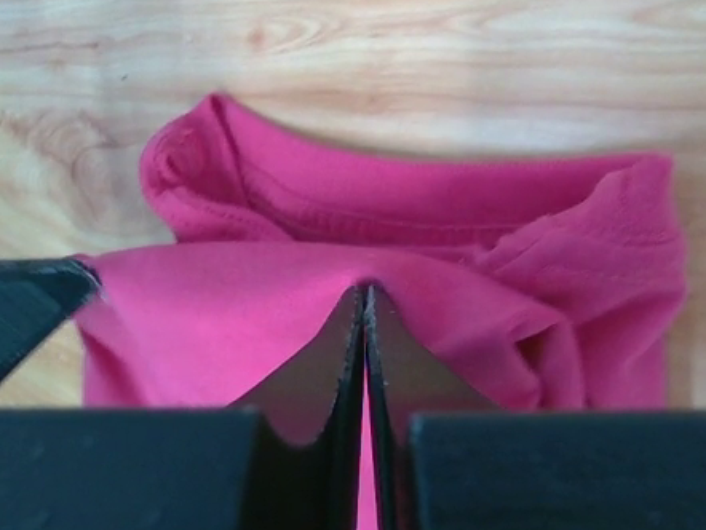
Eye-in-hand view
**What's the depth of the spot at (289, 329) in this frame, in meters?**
The spot at (289, 329) sits about 0.168 m away.

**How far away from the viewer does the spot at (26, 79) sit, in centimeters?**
Its depth is about 31.3 cm.

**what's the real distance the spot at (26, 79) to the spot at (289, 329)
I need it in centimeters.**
Straight line: 23.8 cm.

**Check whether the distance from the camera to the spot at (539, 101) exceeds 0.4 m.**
No.

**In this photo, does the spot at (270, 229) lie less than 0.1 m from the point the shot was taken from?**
No.

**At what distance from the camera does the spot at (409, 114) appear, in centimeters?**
Around 17.7 cm.

